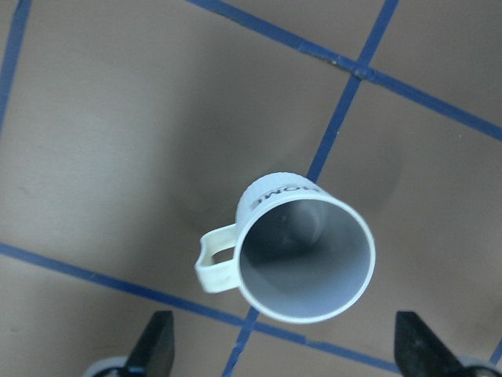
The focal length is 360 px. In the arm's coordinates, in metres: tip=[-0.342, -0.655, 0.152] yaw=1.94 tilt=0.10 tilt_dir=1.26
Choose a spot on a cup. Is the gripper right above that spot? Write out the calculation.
Cup: at (309, 249)
Where the gripper would land: (256, 229)
Error right in the picture ≈ 0.044 m
Error up in the picture ≈ -0.017 m
Picture right, in the arm's axes = (cos(yaw), sin(yaw)) = (cos(1.94), sin(1.94)) = (-0.361, 0.933)
Picture up, in the arm's axes = (-sin(yaw), cos(yaw)) = (-0.933, -0.361)
Move = error right × picture right + error up × picture up = 0.044 × (-0.361, 0.933) + (-0.017) × (-0.933, -0.361) = (0.000, 0.047) m
Target = tip + move = (-0.342, -0.655) + (0.000, 0.047) = (-0.342, -0.608) m
Length of the move = √(0.000² + 0.047²) = 0.047 m
Lined up (within 0.02 m)? 0.047 ≥ 0.02, so no
